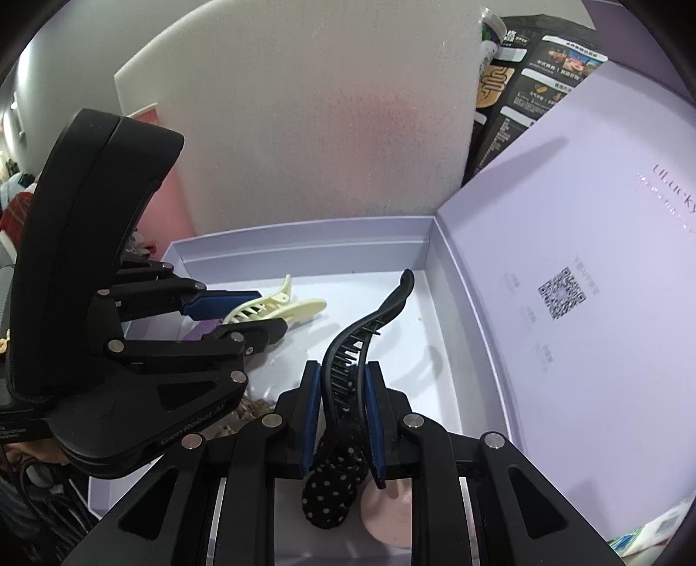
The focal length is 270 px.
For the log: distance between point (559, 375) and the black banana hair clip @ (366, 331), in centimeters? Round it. 9
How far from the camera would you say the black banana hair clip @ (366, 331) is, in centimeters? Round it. 12
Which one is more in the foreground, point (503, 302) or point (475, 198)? point (503, 302)
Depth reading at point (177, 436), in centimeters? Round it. 7
